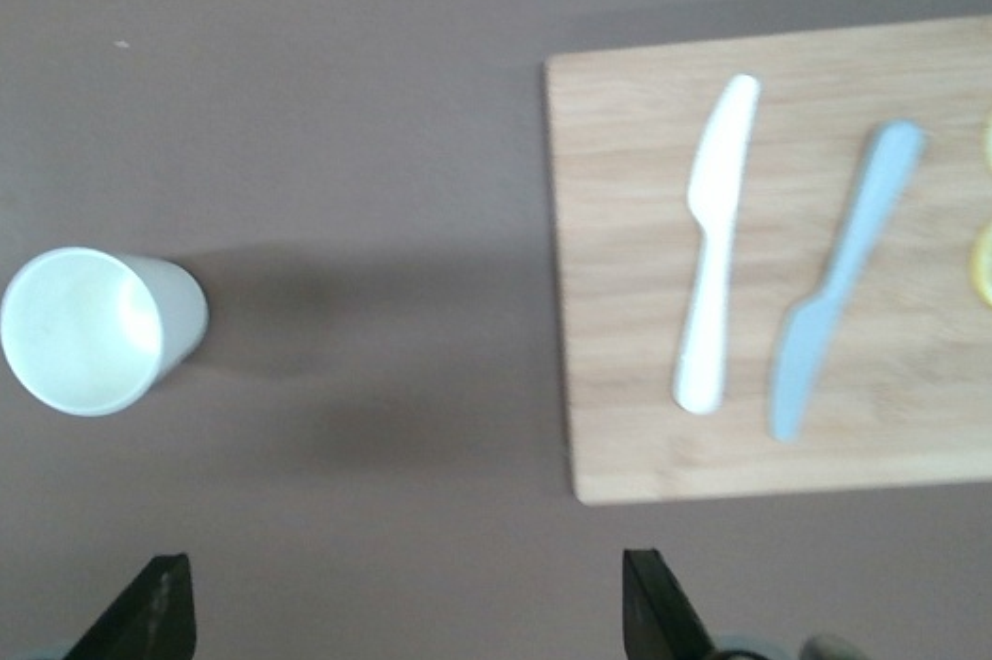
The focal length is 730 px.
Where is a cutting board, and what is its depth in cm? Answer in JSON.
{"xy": [934, 393], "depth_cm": 38.2}
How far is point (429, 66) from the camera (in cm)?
38.7
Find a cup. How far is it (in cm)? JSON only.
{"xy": [97, 323], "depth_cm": 38.5}
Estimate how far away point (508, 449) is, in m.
0.41
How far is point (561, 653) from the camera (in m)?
0.42
